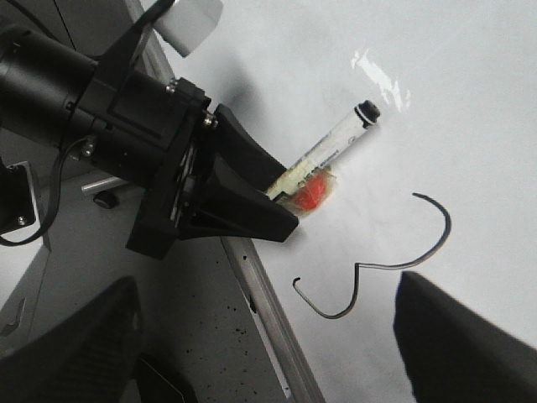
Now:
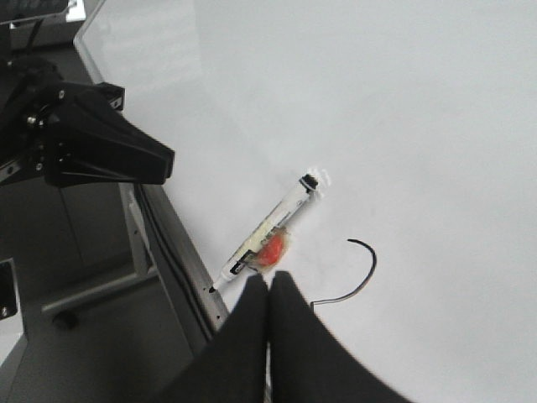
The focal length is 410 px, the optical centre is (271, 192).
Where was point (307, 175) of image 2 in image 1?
[366, 102]
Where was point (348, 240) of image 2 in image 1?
[414, 194]
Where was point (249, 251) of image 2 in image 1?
[283, 193]
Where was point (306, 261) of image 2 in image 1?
[354, 211]
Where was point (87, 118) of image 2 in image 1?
moved
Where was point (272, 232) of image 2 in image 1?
[312, 174]
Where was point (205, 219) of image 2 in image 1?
hidden
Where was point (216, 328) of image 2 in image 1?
[243, 272]
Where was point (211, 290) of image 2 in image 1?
hidden
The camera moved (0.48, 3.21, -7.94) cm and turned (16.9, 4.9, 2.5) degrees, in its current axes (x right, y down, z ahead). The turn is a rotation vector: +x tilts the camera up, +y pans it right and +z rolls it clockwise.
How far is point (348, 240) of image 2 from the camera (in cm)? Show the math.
Match in image 1: (414, 194)
Lens distortion: small
Without the rotation = (414, 194) rotated by (-16.9, -4.9, -2.5) degrees = (383, 311)
Disparity in y = 311 - 240 = 71 px
Pixels from centre = 311 - 192 = 119 px
Depth = (focal length × move down - pixels from centre × move ahead) / disparity = (410 × 3.21 - 119 × (-7.94)) / 71 = (1316.1 - (-944.86)) / 71 = 2260.96 / 71 = 31.8 cm
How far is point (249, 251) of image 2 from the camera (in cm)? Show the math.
Match in image 1: (283, 193)
Lens distortion: small
Without the rotation = (283, 193) rotated by (-16.9, -4.9, -2.5) degrees = (250, 318)
Disparity in y = 318 - 251 = 67 px
Pixels from centre = 318 - 192 = 126 px
Depth = (focal length × move down - pixels from centre × move ahead) / disparity = (410 × 3.21 - 126 × (-7.94)) / 67 = (1316.1 - (-1000.44)) / 67 = 2316.54 / 67 = 34.6 cm
